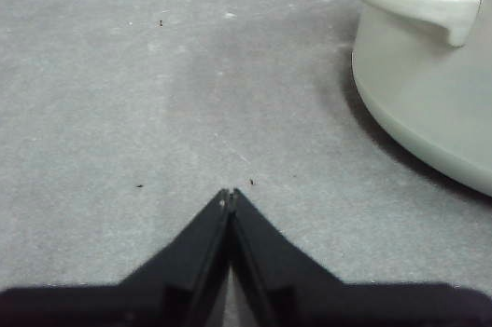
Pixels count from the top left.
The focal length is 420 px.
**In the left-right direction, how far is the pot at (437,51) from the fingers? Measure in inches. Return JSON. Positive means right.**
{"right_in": 4.2}

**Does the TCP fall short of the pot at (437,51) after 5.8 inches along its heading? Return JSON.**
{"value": false}

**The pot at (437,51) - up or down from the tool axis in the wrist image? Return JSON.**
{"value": "up"}

